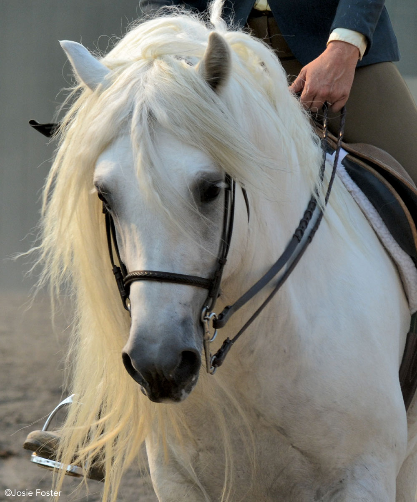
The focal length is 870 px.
Need to know how long the white shirt cuff seen at [349, 38] is before moving on. I make the white shirt cuff seen at [349, 38] about 0.07 meters.
Depth reading at the white shirt cuff seen at [349, 38]? 1.71 meters.
